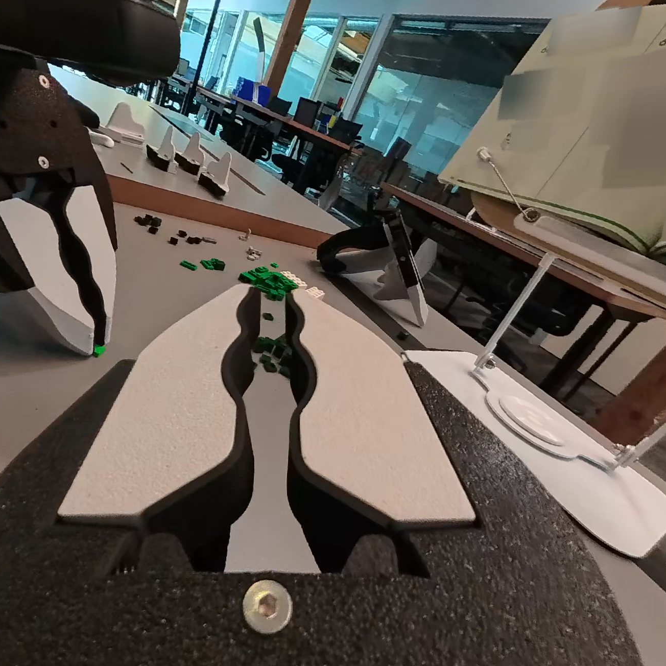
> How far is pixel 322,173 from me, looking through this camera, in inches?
That's 145.2 in.
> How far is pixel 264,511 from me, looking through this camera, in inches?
That's 7.7 in.
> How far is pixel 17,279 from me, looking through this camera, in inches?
That's 6.8 in.
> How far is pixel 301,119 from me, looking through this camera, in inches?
That's 173.5 in.
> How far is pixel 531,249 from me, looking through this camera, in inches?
That's 76.6 in.
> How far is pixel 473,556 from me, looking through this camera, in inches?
That's 2.5 in.
